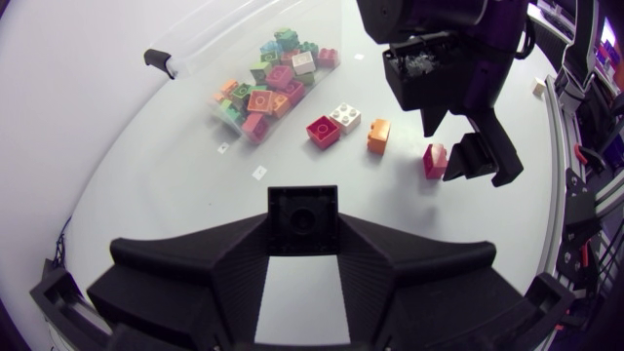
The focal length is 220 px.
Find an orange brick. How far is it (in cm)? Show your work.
Pixel: (380, 126)
Edge pixels: (373, 151), (382, 120)
Size in the image = sqrt((382 - 373)**2 + (151 - 120)**2) = 32 px
Actual size ~ 4.0 cm
Distance from the camera = focal length * actual size / size in the image = 220 * 4.0 / 32 = 27.5 cm
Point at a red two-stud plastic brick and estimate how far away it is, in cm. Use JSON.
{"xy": [324, 131], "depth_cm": 29.0}
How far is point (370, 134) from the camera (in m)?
0.256
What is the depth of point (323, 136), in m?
0.284
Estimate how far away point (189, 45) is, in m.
0.282
